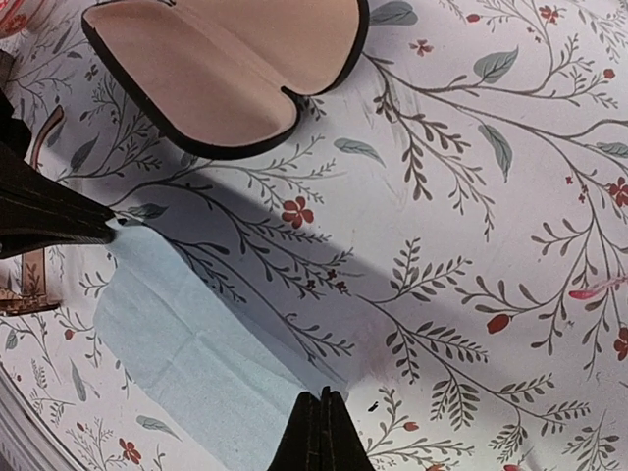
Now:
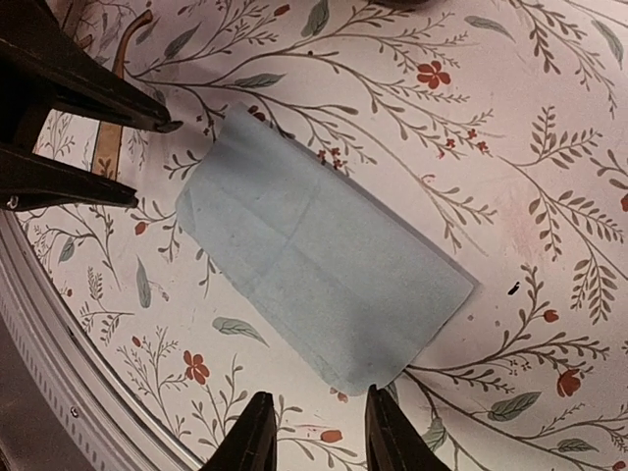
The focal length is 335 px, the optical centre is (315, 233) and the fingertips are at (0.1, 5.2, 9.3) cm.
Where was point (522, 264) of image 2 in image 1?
[380, 387]
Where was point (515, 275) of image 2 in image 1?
[374, 396]
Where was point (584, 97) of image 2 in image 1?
[456, 222]
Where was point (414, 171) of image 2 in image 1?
[279, 310]
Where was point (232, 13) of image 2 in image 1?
[123, 128]
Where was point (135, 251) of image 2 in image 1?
[68, 353]
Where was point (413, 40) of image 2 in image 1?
[280, 173]
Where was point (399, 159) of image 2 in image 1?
[265, 299]
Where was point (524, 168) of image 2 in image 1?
[382, 304]
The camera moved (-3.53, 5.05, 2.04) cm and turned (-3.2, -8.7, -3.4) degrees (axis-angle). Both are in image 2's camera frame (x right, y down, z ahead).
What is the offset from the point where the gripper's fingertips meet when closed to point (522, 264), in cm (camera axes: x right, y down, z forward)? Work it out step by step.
In image 1: (380, 387)
Lens distortion: too large to triangulate
Depth ≈ 11.3 cm
Right of the camera ≈ 8.1 cm
Down from the camera ≈ 1.2 cm
From the fingertips = (right, down, depth) - fingertips = (8.1, 1.2, 11.3) - (0.1, 5.2, 9.3) = (8.0, -4.0, 2.0) cm
Between the fingers? no
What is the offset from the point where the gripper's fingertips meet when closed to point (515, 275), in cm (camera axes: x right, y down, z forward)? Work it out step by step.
In image 1: (374, 396)
Lens distortion: too large to triangulate
Depth ≈ 11.3 cm
Right of the camera ≈ 7.7 cm
Down from the camera ≈ 1.6 cm
From the fingertips = (right, down, depth) - fingertips = (7.7, 1.6, 11.3) - (0.1, 5.2, 9.3) = (7.6, -3.6, 2.0) cm
Between the fingers? no
